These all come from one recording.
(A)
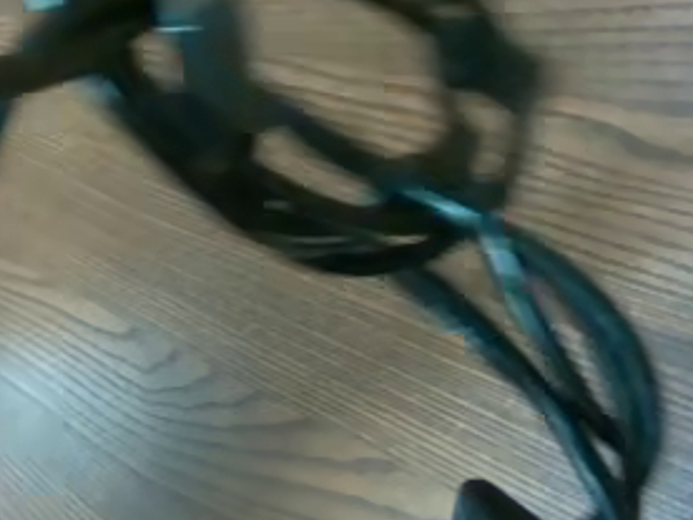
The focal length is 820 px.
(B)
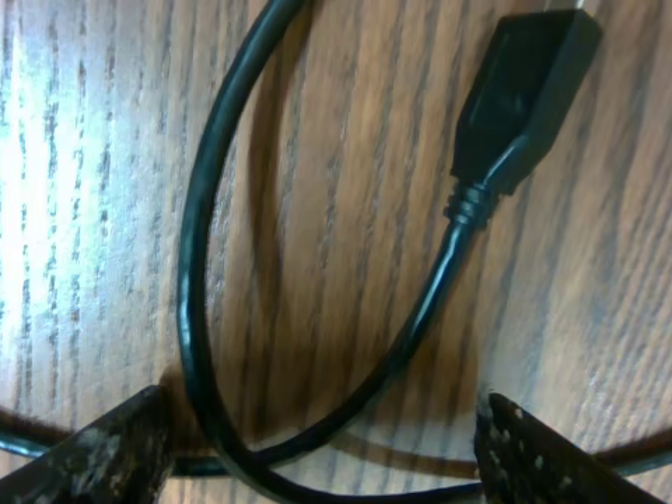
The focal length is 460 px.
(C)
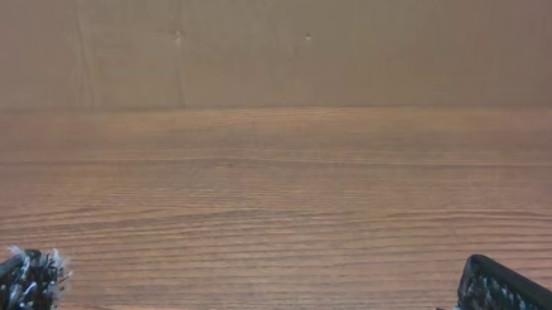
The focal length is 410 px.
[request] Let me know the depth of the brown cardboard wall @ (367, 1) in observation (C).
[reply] 562 millimeters
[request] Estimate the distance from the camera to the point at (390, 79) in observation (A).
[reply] 367 millimeters
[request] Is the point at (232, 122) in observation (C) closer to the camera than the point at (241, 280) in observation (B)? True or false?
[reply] false
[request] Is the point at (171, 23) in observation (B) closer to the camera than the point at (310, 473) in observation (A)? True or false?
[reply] true
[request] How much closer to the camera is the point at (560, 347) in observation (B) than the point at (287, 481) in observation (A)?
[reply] 299 millimeters
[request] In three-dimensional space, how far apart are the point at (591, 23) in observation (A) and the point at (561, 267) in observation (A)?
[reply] 92 millimeters
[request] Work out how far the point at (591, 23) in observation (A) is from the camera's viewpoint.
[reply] 317 millimeters
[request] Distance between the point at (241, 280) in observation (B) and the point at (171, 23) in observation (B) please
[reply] 48 millimeters
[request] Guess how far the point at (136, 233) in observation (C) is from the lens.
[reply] 392 millimeters
